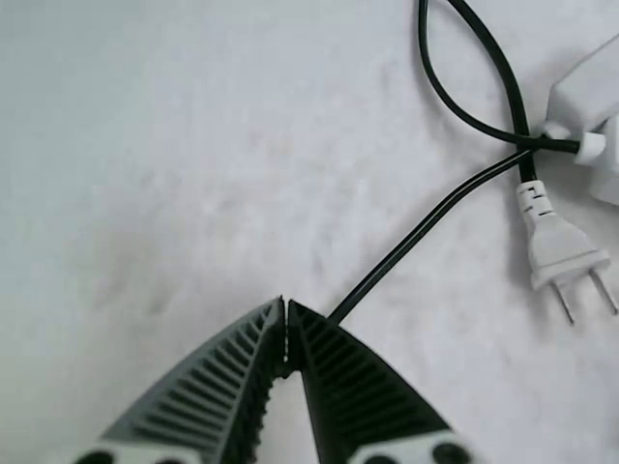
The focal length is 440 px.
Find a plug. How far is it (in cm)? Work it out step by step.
Position in the image: (564, 256)
Edges: (529, 256), (594, 245)
Apparent size = sqrt((594 - 529)**2 + (256 - 245)**2) = 66 px
Actual size ~ 1.9 cm
Depth = focal length * actual size / apparent size = 440 * 1.9 / 66 = 12.7 cm
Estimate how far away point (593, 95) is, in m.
0.13
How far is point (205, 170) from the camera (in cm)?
17.0
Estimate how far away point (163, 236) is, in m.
0.17
